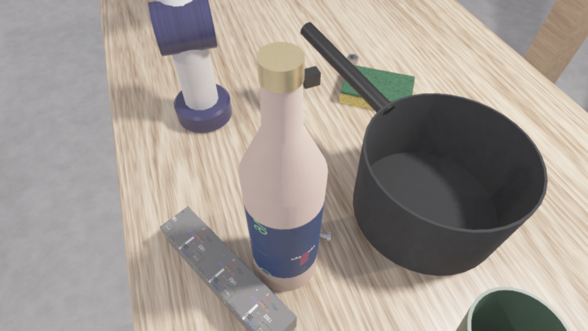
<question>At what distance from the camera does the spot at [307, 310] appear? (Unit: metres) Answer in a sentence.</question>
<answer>I'd estimate 0.440 m.</answer>
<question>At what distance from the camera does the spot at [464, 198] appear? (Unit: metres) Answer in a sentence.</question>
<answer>I'd estimate 0.531 m.</answer>
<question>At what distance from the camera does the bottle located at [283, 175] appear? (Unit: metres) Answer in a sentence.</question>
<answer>I'd estimate 0.292 m.</answer>
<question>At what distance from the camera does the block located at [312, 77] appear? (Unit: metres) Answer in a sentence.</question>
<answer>I'd estimate 0.657 m.</answer>
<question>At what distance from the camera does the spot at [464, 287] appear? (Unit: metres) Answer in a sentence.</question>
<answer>I'd estimate 0.457 m.</answer>
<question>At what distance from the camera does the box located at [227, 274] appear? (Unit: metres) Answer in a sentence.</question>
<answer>I'd estimate 0.427 m.</answer>
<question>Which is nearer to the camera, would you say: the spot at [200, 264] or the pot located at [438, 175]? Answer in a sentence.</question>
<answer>The spot at [200, 264] is closest.</answer>
